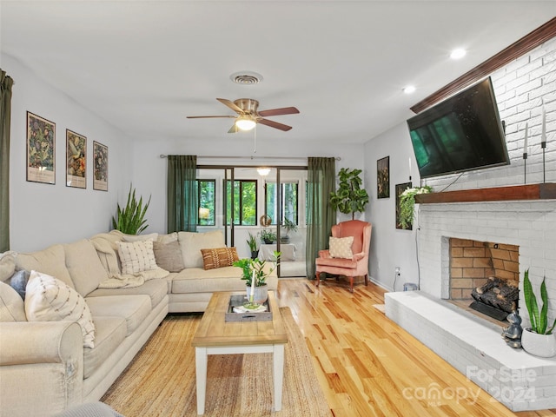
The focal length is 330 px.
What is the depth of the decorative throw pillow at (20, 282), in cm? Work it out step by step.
Opposite edges: (28, 270), (22, 299)
True size ≈ 18.5 cm
Size in the image = √((28 − 22)² + (299 − 270)²) = 30 px
Depth = focal length × true size / size in the image = 330 × 18.5 / 30 = 203.5 cm
